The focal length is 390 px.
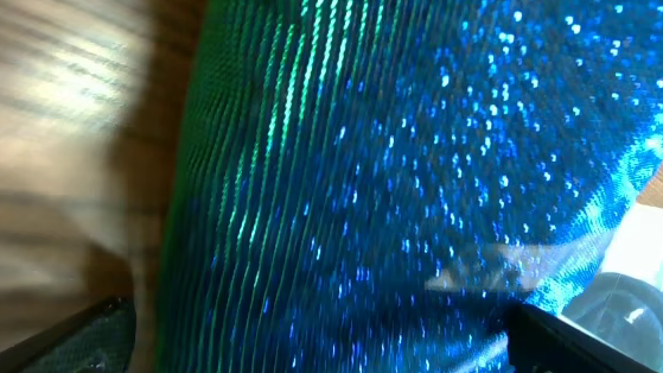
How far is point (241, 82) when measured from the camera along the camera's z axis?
3.22 inches

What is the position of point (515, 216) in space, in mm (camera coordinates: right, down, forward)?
(45, 7, 95)

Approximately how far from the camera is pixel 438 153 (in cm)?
8.9

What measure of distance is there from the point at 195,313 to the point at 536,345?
76 mm

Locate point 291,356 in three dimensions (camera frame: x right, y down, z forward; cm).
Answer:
(-0.9, 4.0, 9.0)

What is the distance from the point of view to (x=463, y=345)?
9.3 cm

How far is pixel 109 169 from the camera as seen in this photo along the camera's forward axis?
0.089 meters

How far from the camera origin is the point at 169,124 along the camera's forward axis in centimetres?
9.4

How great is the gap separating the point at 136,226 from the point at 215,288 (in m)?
0.028

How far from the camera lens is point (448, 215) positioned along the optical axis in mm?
91

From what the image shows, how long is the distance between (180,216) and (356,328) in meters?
0.049

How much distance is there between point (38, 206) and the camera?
8.3 centimetres

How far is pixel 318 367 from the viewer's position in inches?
3.57

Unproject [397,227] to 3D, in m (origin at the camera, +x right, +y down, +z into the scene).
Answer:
(0.015, 0.009, 0.089)

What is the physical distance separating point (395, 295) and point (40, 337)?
0.072 metres

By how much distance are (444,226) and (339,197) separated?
2.6 centimetres

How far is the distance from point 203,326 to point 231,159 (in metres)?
0.040

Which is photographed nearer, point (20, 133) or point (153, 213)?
point (20, 133)

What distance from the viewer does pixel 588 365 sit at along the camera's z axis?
0.225 ft
